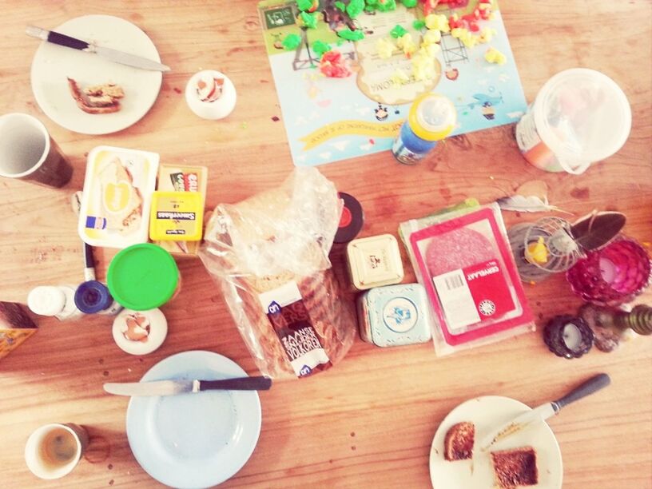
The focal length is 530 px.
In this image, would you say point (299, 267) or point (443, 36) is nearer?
point (299, 267)

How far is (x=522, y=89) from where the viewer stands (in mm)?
894

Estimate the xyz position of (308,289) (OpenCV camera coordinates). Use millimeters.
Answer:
(-24, 62, 729)

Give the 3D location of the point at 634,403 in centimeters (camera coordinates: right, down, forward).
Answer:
(48, 25, 83)

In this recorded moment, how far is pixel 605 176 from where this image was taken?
88 cm

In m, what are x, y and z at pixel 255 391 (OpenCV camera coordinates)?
(-0.10, 0.21, 0.75)

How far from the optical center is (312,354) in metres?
0.73

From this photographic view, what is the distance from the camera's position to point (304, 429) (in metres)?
0.78

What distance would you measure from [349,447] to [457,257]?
33 cm

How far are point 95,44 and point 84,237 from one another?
1.03ft

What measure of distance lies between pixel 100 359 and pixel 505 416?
0.60 m

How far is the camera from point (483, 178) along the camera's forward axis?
866mm

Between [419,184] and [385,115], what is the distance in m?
0.13

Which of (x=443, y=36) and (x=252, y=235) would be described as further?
(x=443, y=36)

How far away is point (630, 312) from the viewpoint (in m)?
0.79

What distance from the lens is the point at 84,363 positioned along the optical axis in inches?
30.5

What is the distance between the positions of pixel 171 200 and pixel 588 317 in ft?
2.17

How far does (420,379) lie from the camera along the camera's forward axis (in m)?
0.80

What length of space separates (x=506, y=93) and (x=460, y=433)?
1.82 ft

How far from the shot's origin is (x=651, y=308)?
0.76 metres
